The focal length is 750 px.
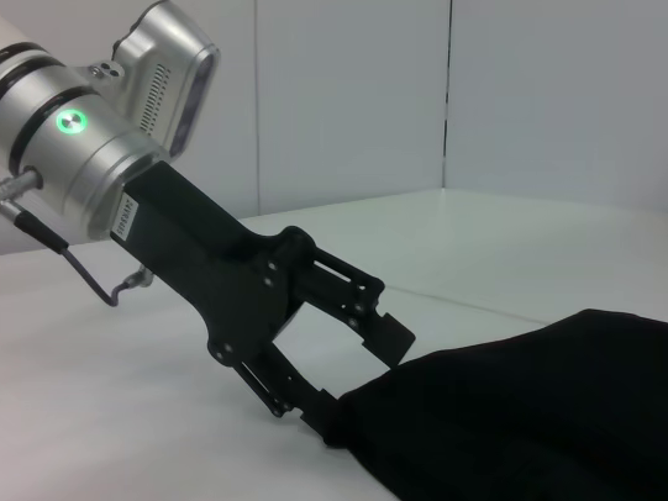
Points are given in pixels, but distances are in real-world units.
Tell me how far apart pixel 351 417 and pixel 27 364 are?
230 mm

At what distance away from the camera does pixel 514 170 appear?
123.0 centimetres

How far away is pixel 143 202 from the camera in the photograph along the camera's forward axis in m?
0.36

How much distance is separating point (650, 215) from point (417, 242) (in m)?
0.40

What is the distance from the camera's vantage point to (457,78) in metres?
1.28

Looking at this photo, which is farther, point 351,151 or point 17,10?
point 351,151

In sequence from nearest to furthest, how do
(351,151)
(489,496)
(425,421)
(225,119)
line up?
(489,496)
(425,421)
(225,119)
(351,151)

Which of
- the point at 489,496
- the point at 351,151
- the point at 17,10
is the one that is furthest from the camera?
the point at 351,151

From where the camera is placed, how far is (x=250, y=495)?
1.095 feet

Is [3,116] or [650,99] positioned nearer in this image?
[3,116]

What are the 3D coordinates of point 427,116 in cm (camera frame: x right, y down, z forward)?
(16.2, -23.2, 128.9)

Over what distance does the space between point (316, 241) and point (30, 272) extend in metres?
0.31

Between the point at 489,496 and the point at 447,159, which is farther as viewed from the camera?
the point at 447,159

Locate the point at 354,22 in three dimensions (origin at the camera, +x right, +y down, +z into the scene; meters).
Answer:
(0.032, -0.351, 1.149)

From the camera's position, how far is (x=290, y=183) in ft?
3.67

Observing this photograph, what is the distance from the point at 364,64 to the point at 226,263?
87.6 centimetres

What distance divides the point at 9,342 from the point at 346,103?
0.73m

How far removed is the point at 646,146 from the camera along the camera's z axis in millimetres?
1070

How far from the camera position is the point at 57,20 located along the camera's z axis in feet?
2.82

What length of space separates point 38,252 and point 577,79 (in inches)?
31.38

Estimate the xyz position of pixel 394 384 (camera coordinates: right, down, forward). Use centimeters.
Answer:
(3.4, 7.5, 42.2)

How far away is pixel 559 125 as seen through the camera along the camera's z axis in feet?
3.80

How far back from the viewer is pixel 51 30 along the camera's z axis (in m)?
0.86
